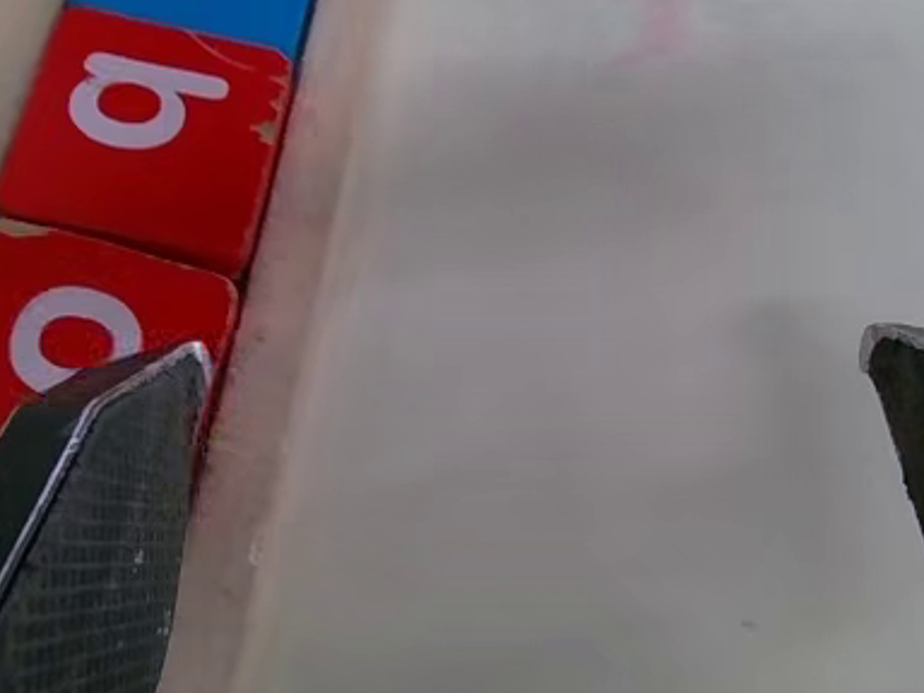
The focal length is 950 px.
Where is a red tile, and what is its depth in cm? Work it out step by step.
Pixel: (147, 138)
Edges: (29, 102), (273, 169)
Size in the image = sqrt((273 - 29)^2 + (169 - 102)^2) = 253 px
Actual size ≈ 3.2 cm
Distance = focal length * actual size / size in the image = 950 * 3.2 / 253 = 12.0 cm
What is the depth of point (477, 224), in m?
0.134
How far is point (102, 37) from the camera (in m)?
0.127
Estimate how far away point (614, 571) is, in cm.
11.9
